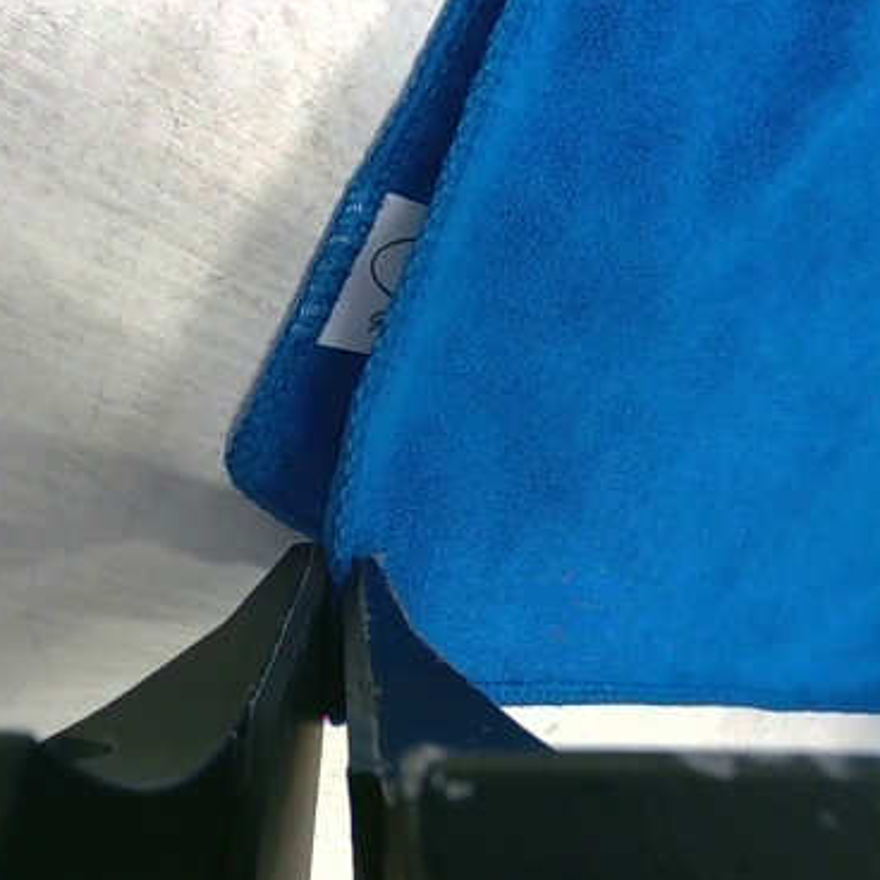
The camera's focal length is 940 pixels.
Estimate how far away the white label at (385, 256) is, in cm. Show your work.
Actual size ≈ 2.5 cm
Edge pixels: (342, 349), (411, 201)
Apparent size = sqrt((411 - 342)^2 + (349 - 201)^2) = 163 px
Distance from the camera = focal length * actual size / apparent size = 940 * 2.5 / 163 = 14.4 cm
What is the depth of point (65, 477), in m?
0.14
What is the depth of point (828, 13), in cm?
16.5
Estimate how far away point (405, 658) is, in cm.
9.7
